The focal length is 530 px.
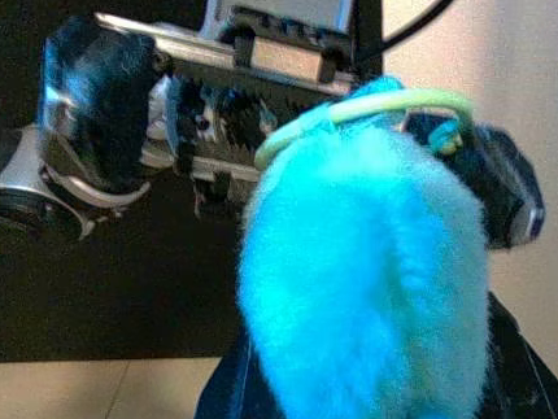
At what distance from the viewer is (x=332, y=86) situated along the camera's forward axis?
134mm

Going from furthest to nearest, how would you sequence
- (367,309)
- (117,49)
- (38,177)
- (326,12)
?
(38,177) > (326,12) > (117,49) > (367,309)

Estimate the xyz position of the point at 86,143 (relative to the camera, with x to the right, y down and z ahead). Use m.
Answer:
(-0.038, -0.013, 0.106)

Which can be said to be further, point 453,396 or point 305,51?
point 305,51

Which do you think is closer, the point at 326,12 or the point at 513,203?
the point at 513,203

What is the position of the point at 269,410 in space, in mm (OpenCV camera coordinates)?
(-1, 28, 72)

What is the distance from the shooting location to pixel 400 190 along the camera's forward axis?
2.54 inches

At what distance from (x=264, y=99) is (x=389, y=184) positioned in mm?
76

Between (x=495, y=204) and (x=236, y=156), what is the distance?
7.1 cm

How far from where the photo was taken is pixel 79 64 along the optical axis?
0.105 metres

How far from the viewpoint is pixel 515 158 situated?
0.090 meters

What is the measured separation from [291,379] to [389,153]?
1.24 inches

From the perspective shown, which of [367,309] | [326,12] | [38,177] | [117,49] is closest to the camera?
[367,309]

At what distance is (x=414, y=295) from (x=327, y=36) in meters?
0.090

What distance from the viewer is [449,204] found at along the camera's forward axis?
67 mm

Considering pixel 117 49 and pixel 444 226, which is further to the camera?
pixel 117 49

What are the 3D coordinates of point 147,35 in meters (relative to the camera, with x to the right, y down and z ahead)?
(-0.029, -0.038, 0.118)

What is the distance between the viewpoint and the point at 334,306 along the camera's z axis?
63 mm

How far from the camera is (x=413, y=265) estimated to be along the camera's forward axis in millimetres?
62

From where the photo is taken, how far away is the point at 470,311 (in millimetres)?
66

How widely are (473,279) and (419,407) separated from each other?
18mm

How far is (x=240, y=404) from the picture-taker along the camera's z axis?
7.2cm
